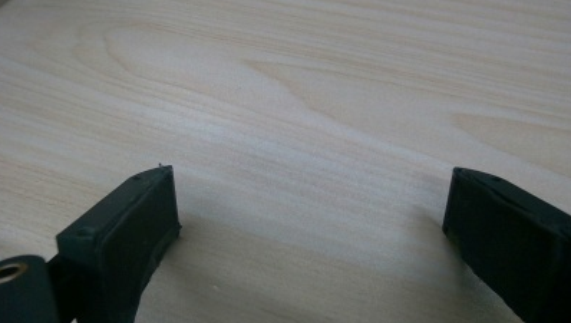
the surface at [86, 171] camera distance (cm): 11.0
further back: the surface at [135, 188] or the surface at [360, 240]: surface at [360, 240]
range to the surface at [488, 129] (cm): 11.8
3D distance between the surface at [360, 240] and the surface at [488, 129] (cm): 6.8
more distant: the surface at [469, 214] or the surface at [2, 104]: surface at [2, 104]
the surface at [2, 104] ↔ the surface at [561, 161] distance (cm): 21.5
